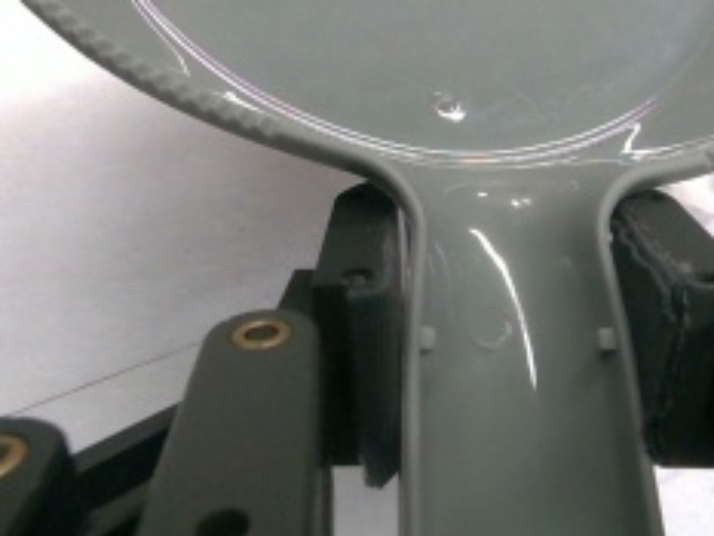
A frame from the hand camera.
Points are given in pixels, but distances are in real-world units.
Distance (point (47, 240), point (439, 246)): 14.5cm
d(point (209, 142), the dustpan handle at (519, 448)): 17.1cm
nearer item, point (439, 246) vs point (96, 359): point (439, 246)
the dustpan handle at (519, 448) z-depth: 8.0cm
camera depth of point (47, 240): 20.3cm
measured distance point (488, 271) to point (96, 359): 12.9cm
